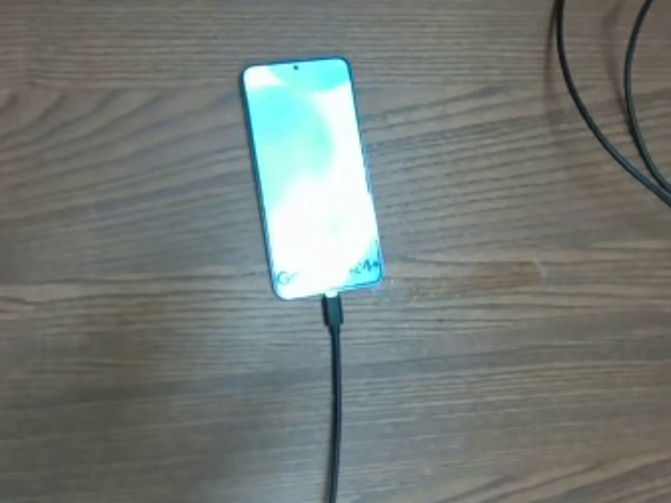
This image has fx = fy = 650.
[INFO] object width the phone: 2.9 inches
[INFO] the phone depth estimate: 17.2 inches
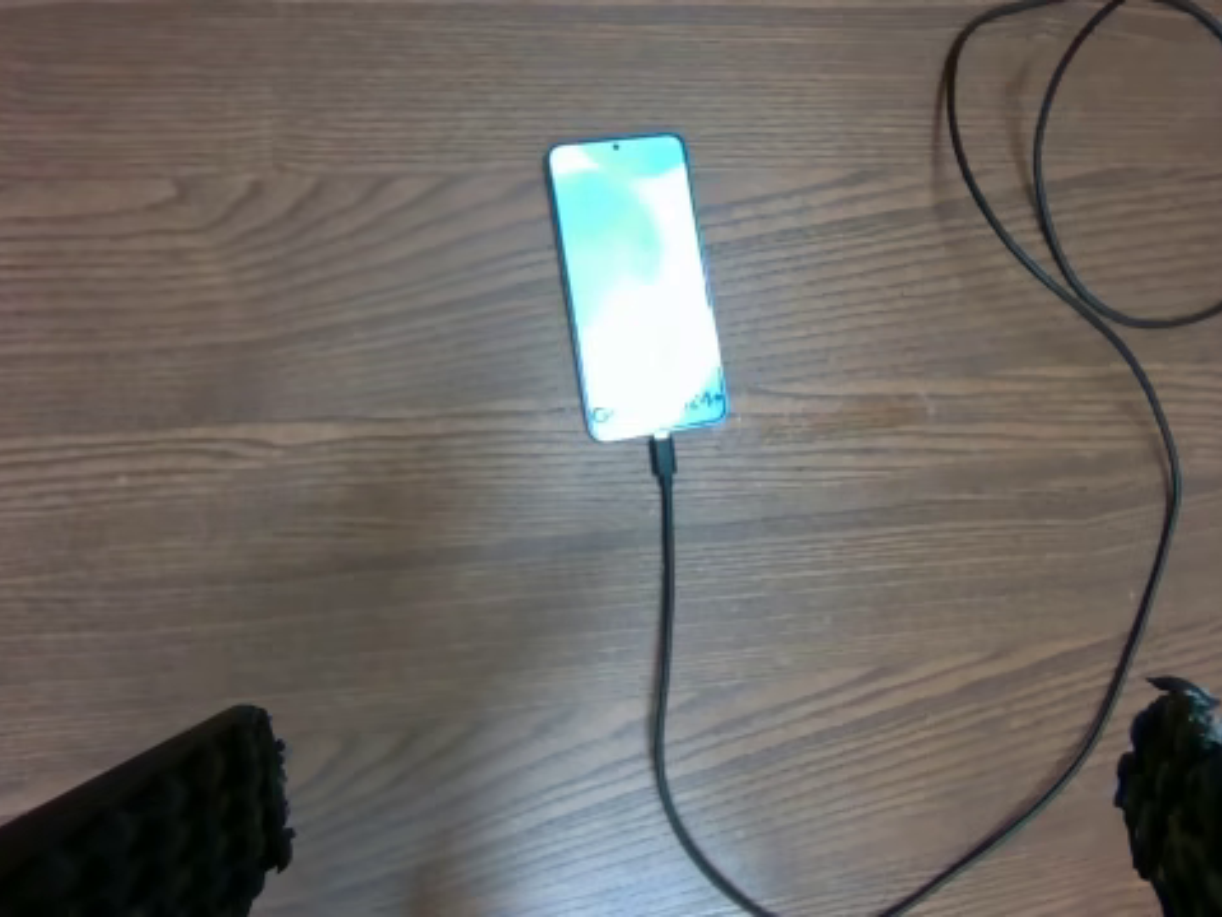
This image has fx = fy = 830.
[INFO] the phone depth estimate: 17.2 inches
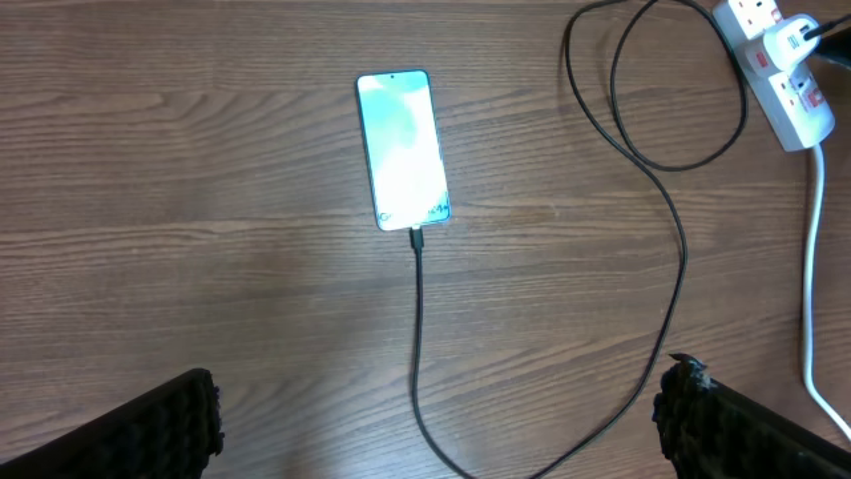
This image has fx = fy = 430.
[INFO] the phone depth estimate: 17.2 inches
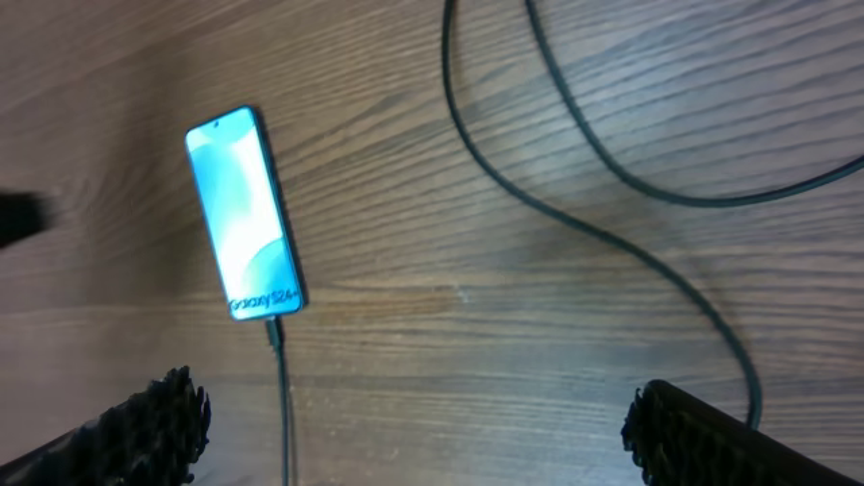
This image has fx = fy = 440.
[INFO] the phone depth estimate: 13.1 inches
